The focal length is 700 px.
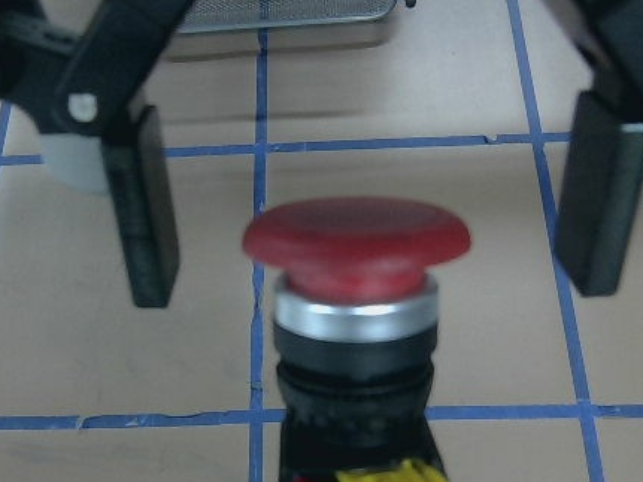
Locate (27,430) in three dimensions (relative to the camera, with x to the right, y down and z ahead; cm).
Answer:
(-21.9, 14.1, 50.8)

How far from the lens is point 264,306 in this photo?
54.7 centimetres

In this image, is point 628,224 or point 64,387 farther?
point 64,387

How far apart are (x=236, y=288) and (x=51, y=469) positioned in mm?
191

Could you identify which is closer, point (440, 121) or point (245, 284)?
point (245, 284)

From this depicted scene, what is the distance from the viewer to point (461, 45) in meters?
0.66

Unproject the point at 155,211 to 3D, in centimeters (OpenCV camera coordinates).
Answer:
(-3.3, -0.6, 13.9)

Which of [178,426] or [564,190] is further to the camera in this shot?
[178,426]

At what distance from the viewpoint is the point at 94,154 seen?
5.13 inches

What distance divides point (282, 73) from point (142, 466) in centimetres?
36.4

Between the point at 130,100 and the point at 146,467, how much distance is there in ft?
1.39

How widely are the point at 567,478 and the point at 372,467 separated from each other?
0.42 meters

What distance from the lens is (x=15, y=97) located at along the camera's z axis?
0.406ft

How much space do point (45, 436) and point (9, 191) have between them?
0.723ft

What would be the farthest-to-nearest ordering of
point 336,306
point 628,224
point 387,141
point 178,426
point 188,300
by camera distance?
point 387,141 > point 188,300 > point 178,426 > point 628,224 > point 336,306

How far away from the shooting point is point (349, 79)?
643 millimetres

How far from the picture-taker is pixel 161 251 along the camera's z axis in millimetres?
146

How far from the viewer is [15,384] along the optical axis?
524mm

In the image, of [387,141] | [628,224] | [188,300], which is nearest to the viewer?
[628,224]

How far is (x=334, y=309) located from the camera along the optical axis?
0.375 ft

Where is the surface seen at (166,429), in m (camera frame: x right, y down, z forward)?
(-0.115, 0.139, 0.505)

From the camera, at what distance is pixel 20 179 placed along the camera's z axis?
606 millimetres

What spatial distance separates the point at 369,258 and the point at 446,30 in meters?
0.59
